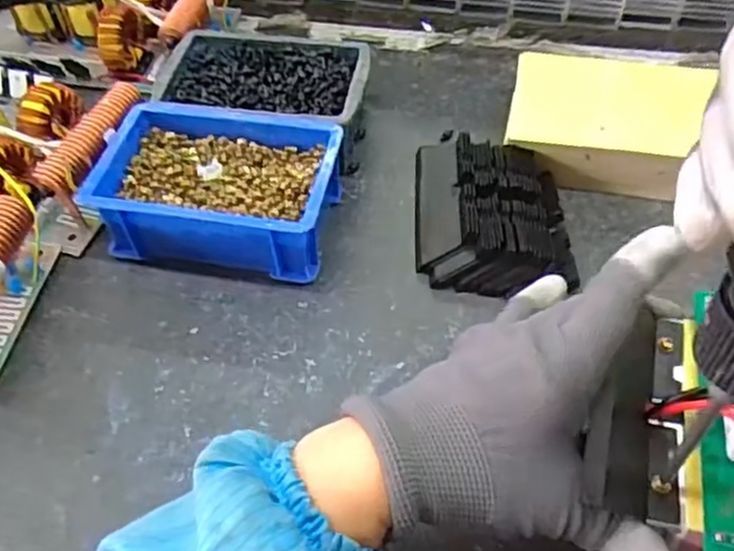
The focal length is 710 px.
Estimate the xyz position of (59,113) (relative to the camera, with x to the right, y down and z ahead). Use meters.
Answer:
(-0.226, -0.119, 0.519)

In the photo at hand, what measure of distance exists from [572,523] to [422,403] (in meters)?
0.072

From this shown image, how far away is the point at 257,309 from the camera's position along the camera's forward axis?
44.3cm

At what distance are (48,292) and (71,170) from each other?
0.079 metres

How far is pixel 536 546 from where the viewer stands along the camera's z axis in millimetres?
348

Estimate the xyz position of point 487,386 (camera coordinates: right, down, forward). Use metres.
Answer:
(0.046, 0.043, 0.270)

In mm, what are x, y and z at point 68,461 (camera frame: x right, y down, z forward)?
(-158, 99, 374)

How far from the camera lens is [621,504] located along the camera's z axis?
27.0 cm

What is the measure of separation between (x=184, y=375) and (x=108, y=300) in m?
0.082

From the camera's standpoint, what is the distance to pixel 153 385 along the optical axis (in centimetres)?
40.7

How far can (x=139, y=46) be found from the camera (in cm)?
60.1

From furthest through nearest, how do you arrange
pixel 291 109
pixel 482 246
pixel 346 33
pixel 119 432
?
pixel 346 33, pixel 291 109, pixel 482 246, pixel 119 432

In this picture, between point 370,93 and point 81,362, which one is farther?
point 370,93

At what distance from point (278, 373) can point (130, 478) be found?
9.7cm

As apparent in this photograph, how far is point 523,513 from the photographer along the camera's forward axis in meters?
0.260

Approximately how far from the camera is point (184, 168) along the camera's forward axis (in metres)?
0.481

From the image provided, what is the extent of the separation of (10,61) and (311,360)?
37.9 cm

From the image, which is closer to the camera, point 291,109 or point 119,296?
point 119,296

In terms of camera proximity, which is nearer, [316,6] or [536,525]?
[536,525]

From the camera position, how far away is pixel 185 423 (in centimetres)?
39.1

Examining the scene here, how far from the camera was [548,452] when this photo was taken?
10.33 inches

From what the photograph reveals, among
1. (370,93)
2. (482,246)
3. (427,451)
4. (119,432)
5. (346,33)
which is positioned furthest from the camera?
(346,33)

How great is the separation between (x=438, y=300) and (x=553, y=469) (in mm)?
195
